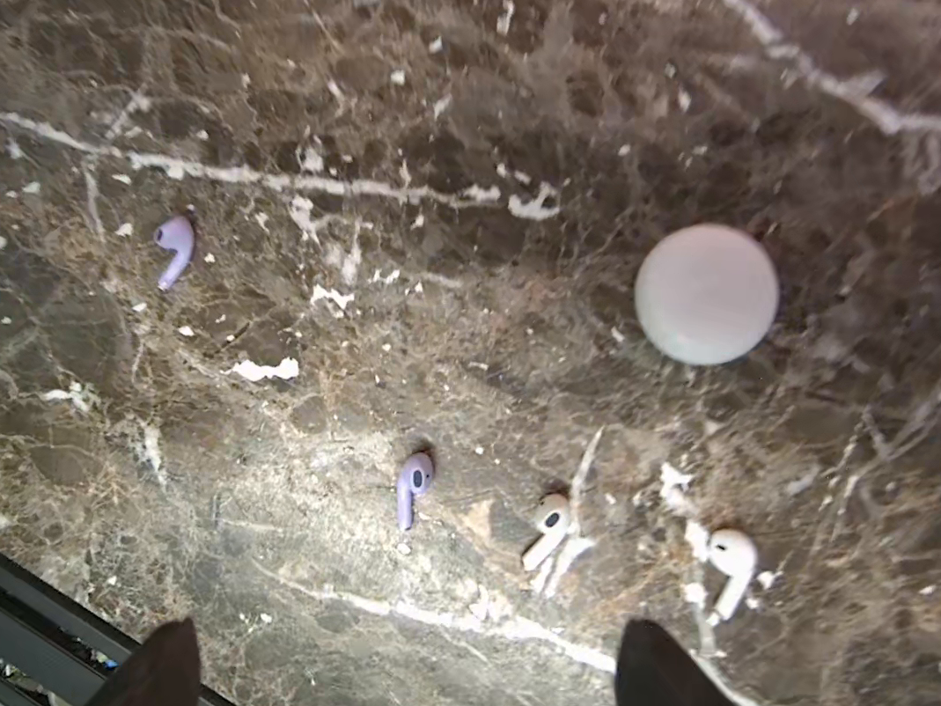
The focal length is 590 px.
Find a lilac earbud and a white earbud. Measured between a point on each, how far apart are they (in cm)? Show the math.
Lilac earbud: at (418, 469), depth ~ 24.9 cm
White earbud: at (729, 543), depth ~ 23.0 cm
Difference across the image ~ 12.2 cm
Depth difference = 24.9 - 23.0 = 1.9 cm
Distance = sqrt(difference across the image**2 + depth difference**2) = sqrt(12.2**2 + 1.9**2) = 12.3 cm
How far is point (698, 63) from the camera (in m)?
0.240
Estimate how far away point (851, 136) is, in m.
0.230
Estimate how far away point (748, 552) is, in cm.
22.7
